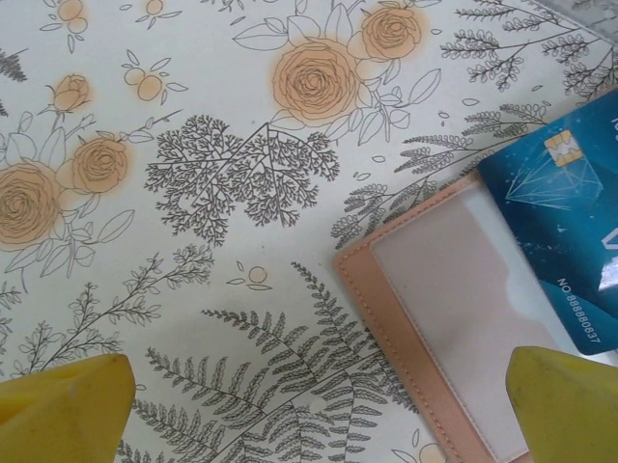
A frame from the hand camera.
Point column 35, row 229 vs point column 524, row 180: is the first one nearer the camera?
nope
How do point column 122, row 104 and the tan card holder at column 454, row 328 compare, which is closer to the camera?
the tan card holder at column 454, row 328
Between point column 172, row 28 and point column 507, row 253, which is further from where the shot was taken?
point column 172, row 28
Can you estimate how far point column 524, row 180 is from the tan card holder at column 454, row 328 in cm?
6.4 cm
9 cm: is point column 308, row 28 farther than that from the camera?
yep
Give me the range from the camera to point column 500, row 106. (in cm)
16.3 cm
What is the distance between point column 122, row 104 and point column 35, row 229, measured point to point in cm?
7.0 cm
